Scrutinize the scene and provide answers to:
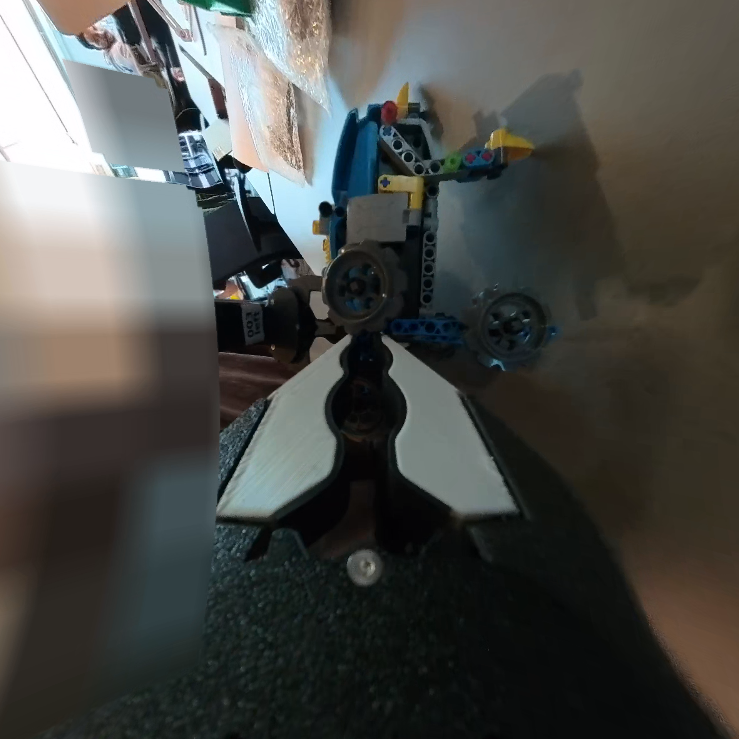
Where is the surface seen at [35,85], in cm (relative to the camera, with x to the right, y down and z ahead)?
(-403.4, -343.8, 375.0)

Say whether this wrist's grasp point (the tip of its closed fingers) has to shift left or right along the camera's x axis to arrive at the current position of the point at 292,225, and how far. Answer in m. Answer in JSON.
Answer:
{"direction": "left", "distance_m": 0.152}

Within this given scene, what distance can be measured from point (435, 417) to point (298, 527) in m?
0.045

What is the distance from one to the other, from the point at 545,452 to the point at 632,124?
0.185 m

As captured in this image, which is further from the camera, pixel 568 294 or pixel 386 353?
pixel 568 294

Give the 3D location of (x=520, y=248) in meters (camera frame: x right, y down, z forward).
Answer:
(0.090, -0.072, 0.185)

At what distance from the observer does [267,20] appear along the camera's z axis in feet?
0.927

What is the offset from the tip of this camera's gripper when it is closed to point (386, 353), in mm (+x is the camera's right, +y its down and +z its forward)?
(7, 9, -29)

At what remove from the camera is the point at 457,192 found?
0.699 feet

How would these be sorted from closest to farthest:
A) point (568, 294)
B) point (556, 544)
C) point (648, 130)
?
1. point (556, 544)
2. point (648, 130)
3. point (568, 294)

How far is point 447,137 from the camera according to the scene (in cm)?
20.5

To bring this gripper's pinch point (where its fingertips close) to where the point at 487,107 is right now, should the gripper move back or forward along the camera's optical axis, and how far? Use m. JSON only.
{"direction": "forward", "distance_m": 0.021}

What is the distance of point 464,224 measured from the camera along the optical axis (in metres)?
0.218

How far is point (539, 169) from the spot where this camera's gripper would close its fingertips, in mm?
125

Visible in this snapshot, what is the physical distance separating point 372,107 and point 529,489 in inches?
7.04

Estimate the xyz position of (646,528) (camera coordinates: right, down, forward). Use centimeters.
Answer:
(15.4, 8.8, 17.2)

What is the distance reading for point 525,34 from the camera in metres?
0.145

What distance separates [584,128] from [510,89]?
0.049 metres

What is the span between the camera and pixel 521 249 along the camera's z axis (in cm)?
18.4

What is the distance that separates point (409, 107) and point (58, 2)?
44.64 inches

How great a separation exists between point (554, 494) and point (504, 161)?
0.150 meters

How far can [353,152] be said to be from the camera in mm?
163

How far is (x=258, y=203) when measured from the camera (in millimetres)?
1146

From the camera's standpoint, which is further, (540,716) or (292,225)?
(292,225)

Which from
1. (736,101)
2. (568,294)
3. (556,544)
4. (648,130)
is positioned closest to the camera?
(556,544)

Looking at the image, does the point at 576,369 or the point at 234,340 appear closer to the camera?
the point at 576,369

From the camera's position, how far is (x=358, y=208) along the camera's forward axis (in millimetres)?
147
